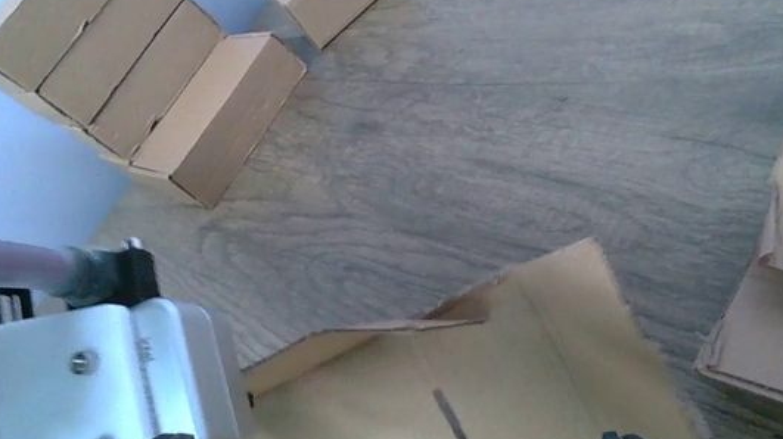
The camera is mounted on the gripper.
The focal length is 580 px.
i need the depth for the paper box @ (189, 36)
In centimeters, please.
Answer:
61.3 centimeters
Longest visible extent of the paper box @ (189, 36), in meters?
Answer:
0.179 meters
